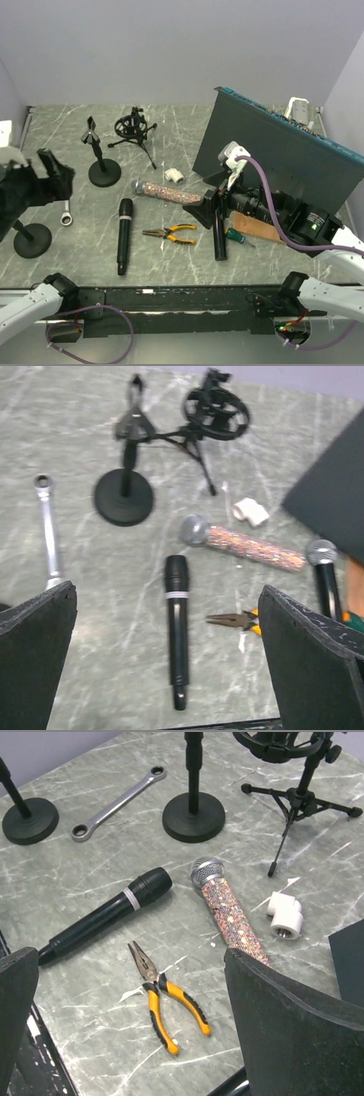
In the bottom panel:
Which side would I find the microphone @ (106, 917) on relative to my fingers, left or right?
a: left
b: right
a
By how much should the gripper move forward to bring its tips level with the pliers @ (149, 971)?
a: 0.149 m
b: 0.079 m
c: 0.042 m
a
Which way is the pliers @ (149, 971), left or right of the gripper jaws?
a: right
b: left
a
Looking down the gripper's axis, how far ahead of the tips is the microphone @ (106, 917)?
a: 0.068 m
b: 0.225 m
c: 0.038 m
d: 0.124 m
b
